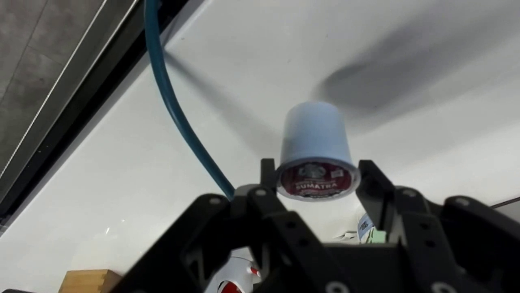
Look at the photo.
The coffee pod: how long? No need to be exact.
Best guess, 61mm.

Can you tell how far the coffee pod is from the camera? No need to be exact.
Estimated at 164mm.

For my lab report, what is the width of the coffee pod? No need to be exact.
Maybe 37mm.

